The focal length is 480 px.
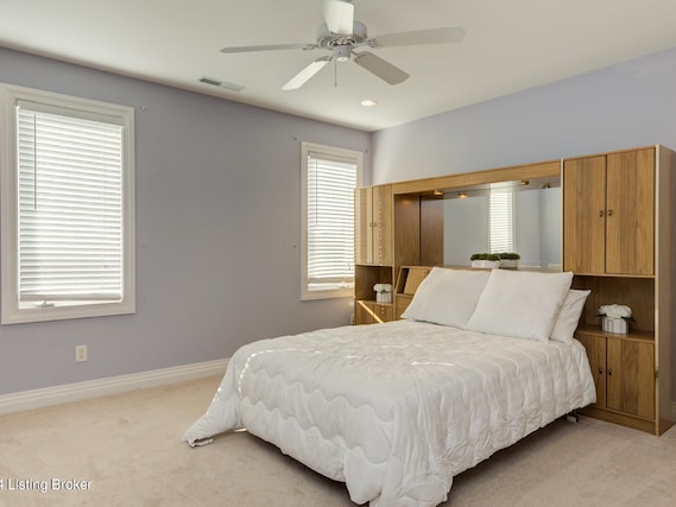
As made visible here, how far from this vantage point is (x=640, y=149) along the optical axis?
3064 millimetres

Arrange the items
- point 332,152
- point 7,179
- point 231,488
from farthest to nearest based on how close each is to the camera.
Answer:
point 332,152
point 7,179
point 231,488

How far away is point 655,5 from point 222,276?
375 centimetres

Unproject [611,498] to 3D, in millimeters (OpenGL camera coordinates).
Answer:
(1295, -1160, -2252)

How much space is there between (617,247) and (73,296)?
13.0 ft

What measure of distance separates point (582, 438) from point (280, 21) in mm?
3187

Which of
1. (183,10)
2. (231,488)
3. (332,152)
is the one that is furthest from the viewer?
(332,152)

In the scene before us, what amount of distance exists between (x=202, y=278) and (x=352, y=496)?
9.06 feet

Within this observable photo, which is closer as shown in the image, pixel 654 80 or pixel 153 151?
pixel 654 80

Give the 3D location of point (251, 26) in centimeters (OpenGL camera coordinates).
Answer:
(-54, 142, -299)

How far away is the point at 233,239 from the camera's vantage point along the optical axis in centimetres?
455

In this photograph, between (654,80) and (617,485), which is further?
(654,80)

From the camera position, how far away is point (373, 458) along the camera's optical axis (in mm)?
1994

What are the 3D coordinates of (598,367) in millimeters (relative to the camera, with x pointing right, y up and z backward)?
(1790, -784, -3268)

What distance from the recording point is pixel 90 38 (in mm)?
3176

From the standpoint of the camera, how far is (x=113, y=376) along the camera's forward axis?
385cm

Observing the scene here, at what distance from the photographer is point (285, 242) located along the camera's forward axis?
4937 mm

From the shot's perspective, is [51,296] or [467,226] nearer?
[51,296]

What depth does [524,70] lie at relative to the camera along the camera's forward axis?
12.1ft

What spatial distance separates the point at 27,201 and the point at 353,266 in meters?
3.22

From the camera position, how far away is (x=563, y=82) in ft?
12.7

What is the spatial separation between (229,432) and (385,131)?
12.4 feet

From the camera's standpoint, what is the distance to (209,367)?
14.4 feet
